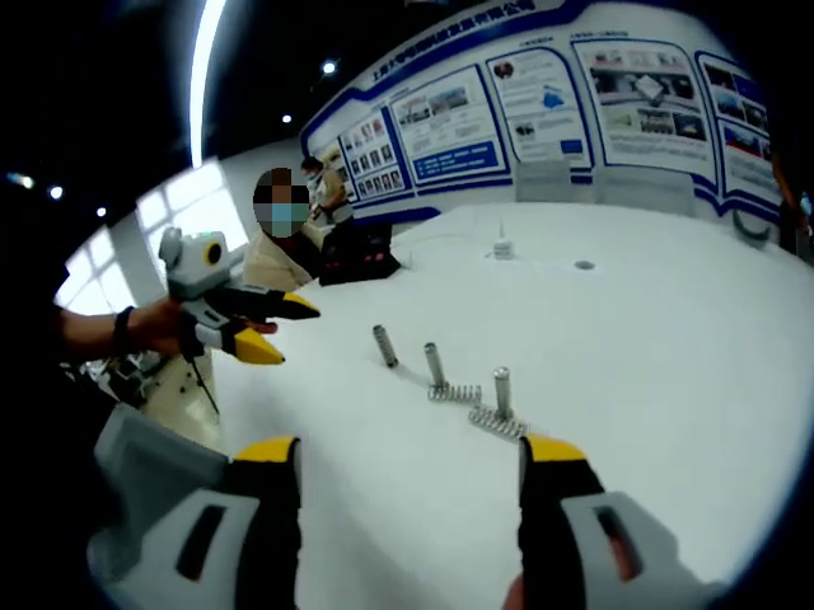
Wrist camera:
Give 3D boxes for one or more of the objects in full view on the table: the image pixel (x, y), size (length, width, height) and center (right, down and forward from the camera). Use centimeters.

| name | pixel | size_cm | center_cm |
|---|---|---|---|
| metal cylindrical pin | [501, 376] | [1.2, 0.7, 5.7] | [7.9, 7.7, 20.0] |
| metal cylindrical pin | [431, 352] | [1.4, 0.5, 5.5] | [2.9, 6.4, 25.7] |

